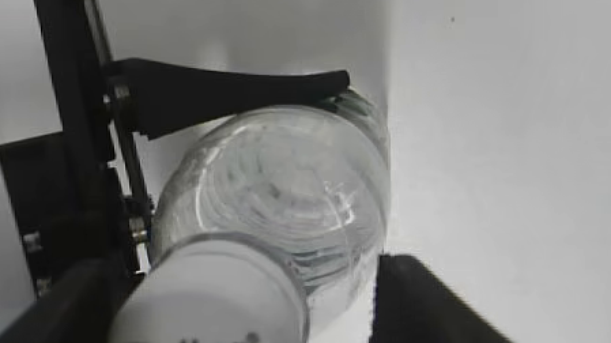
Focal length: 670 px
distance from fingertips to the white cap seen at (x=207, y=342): 1.5 cm.
